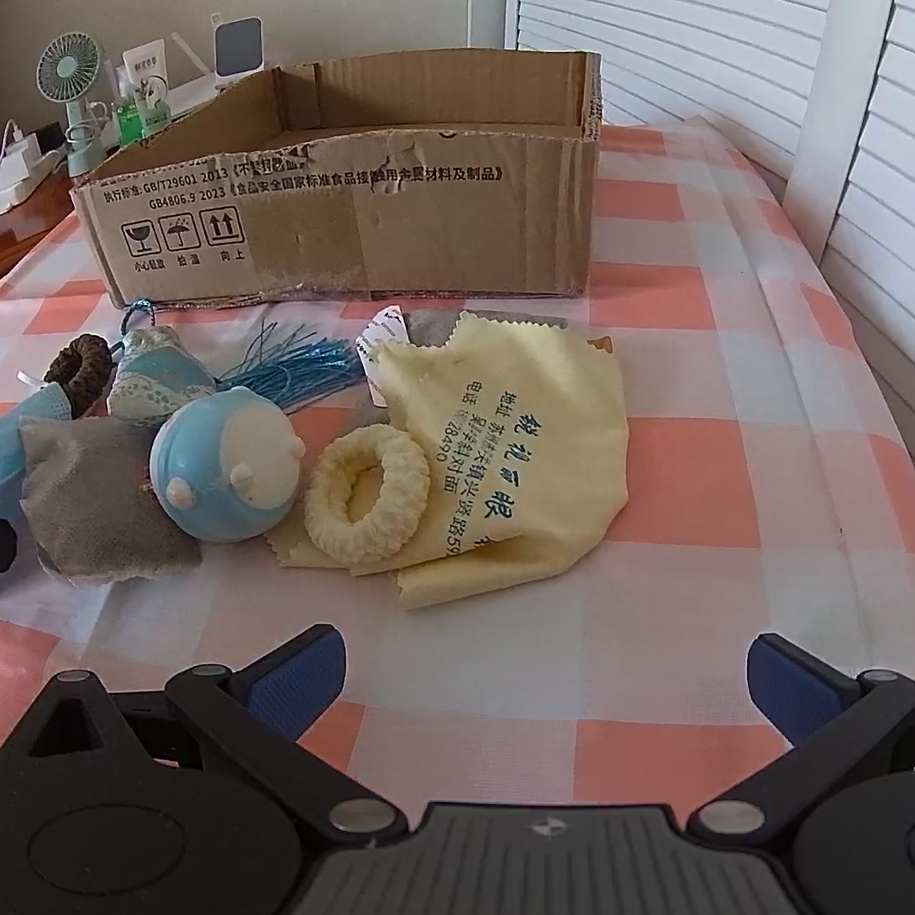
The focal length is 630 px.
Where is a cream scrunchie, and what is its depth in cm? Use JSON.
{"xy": [381, 533], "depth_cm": 17.0}
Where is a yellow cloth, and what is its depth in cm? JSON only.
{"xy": [516, 412], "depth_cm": 21.1}
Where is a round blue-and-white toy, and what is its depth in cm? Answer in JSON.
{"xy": [226, 457], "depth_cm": 15.8}
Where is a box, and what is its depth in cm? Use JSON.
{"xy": [427, 169], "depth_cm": 22.3}
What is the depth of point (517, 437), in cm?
20.3
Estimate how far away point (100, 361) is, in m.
0.225
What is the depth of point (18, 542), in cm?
17.9
